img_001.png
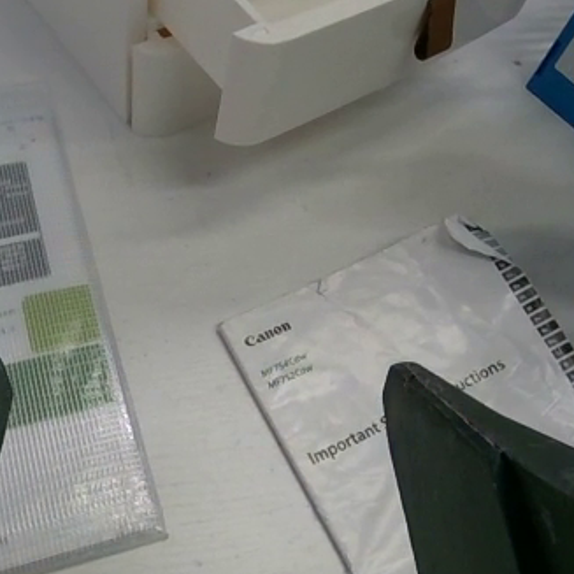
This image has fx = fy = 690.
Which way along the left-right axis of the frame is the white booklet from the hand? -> Right.
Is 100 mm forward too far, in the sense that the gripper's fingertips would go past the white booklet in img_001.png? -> No.
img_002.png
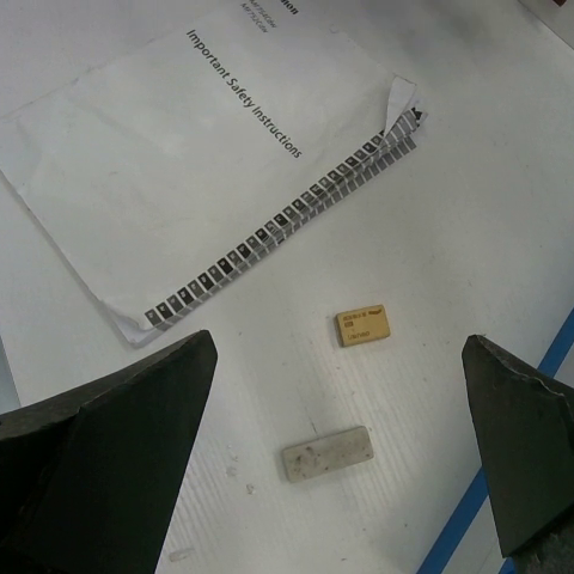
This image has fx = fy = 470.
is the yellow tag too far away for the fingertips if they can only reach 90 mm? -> Yes.
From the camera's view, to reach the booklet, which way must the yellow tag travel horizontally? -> Left.
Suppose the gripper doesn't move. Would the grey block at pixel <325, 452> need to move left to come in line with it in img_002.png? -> No.
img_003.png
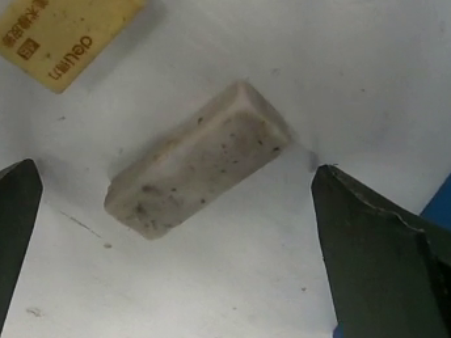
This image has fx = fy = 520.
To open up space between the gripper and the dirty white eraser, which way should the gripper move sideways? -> Left.
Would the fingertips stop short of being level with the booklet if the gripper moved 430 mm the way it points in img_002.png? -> No.
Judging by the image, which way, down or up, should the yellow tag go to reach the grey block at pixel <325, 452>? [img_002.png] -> Down.
